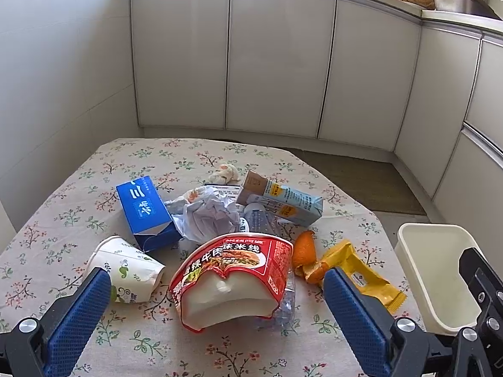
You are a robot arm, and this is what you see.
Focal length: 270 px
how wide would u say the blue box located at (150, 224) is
5.4 cm.
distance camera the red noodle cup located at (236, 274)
21.2 cm.
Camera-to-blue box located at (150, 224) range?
32.8 cm.
